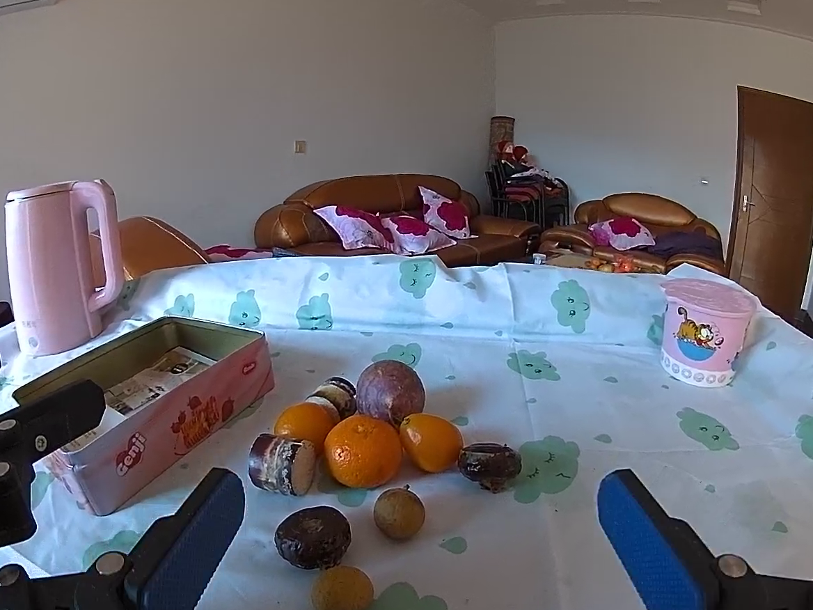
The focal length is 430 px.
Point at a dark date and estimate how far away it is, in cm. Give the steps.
Pixel: (488, 466)
Opposite edges: (477, 483), (501, 444)
Size in pixels = sqrt((501 - 477)^2 + (483 - 444)^2) = 46 px
True size ≈ 2.6 cm
Depth = focal length * true size / size in pixels = 430 * 2.6 / 46 = 24.3 cm
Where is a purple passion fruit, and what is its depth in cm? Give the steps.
Pixel: (391, 391)
Opposite edges: (358, 379), (425, 404)
Size in pixels = sqrt((425 - 358)^2 + (404 - 379)^2) = 72 px
True size ≈ 4.7 cm
Depth = focal length * true size / size in pixels = 430 * 4.7 / 72 = 28.1 cm
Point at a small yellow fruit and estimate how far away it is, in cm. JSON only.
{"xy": [342, 593], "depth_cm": 15.4}
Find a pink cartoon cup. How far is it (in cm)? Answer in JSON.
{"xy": [704, 332], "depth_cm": 32.4}
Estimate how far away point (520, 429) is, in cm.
29.4
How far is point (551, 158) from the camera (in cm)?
393.4
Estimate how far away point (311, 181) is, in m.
2.73
